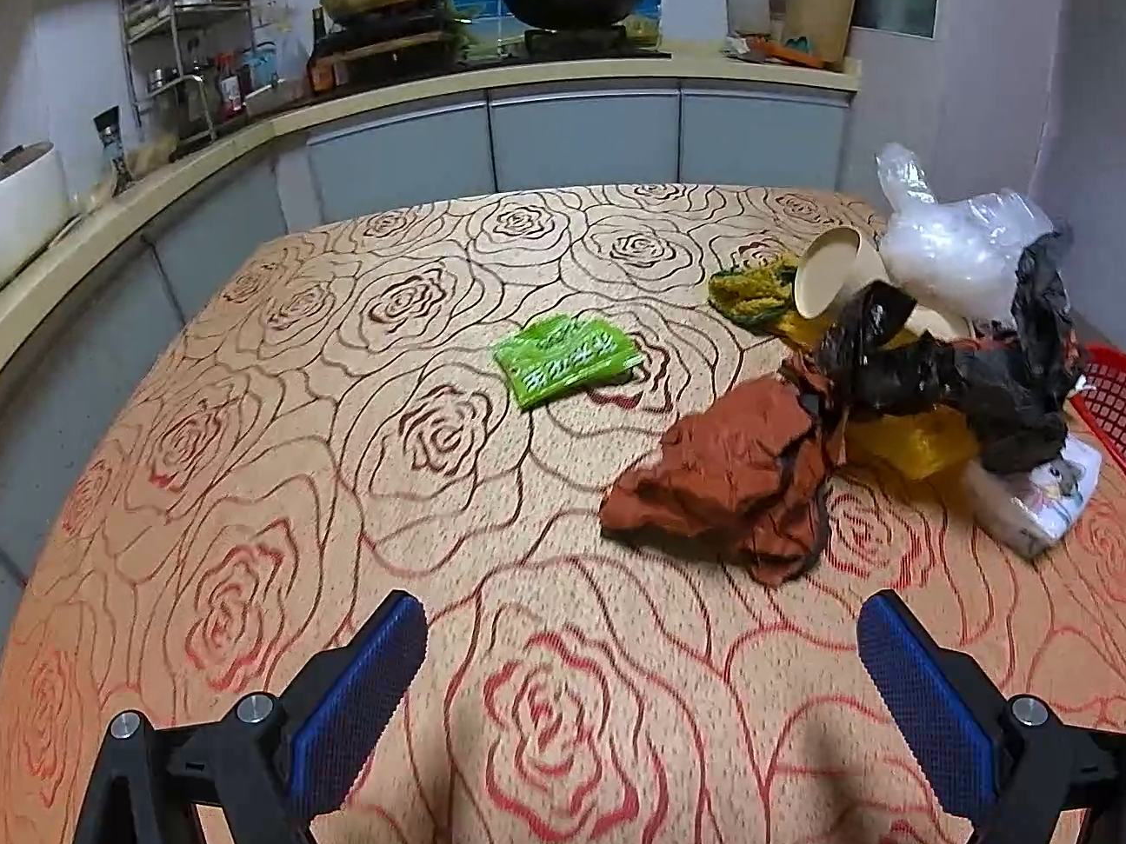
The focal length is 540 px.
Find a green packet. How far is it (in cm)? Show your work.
Location: (565, 360)
Endpoints: (503, 372), (630, 336)
Size in pixels = sqrt((630 - 503)**2 + (372 - 336)**2) = 132 px
Physical size ~ 6.4 cm
Distance from the camera = focal length * physical size / size in pixels = 540 * 6.4 / 132 = 26.2 cm
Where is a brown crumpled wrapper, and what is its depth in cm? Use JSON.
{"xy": [730, 473], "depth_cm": 16.8}
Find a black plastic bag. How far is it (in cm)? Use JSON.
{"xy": [961, 377], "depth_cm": 16.2}
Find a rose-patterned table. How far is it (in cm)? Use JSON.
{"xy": [465, 742], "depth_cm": 14.0}
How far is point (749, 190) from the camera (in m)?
0.481
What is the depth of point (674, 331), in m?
0.296
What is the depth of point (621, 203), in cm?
45.2
